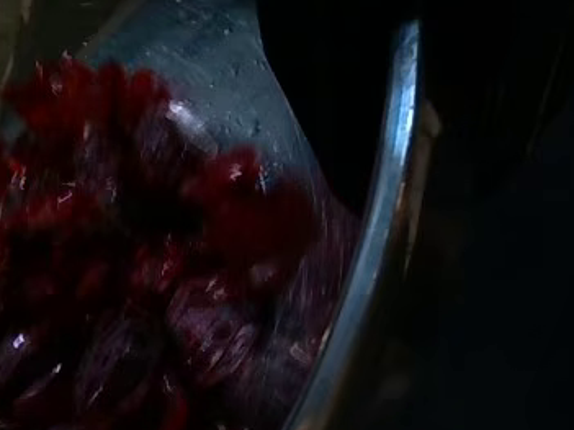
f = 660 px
In the depth comparison of pixel (102, 10) and pixel (95, 363), the closer one is pixel (95, 363).
Taking depth into account, pixel (427, 126) and pixel (175, 300) are 84 mm apart.
Pixel (175, 300) lies at roughly 137 mm from the camera.
When pixel (175, 120) and pixel (427, 126) are compared by camera distance, the farther is pixel (175, 120).
In the real scene, pixel (251, 180) and pixel (95, 363) are separated by 48 mm, point to point.
The estimated distance from pixel (28, 378) to pixel (175, 120) is 65 mm.
